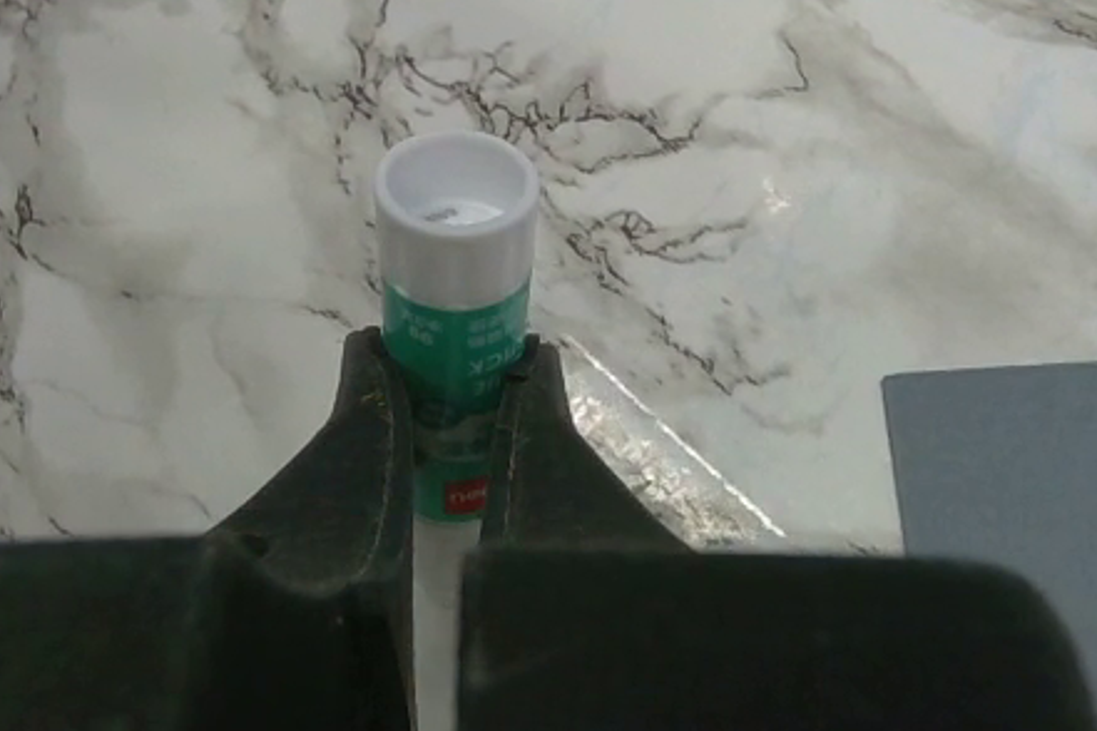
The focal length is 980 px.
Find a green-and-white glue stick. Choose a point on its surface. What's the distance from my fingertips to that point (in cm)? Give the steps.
Where the fingertips would meet: pixel (471, 370), depth ≈ 14.9 cm
Green-and-white glue stick: pixel (458, 192), depth ≈ 11.6 cm
Forward = object depth - fingertip depth = 11.6 - 14.9 = -3.3 cm
Right of the fingertips ≈ 0.0 cm
Down from the fingertips ≈ -2.5 cm
Total distance = √(forward² + right² + down²) = √((-3.3)² + 0.0² + (-2.5)²) = 4.1 cm
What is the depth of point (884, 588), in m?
0.033
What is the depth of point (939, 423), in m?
0.161
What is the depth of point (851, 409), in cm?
16.7
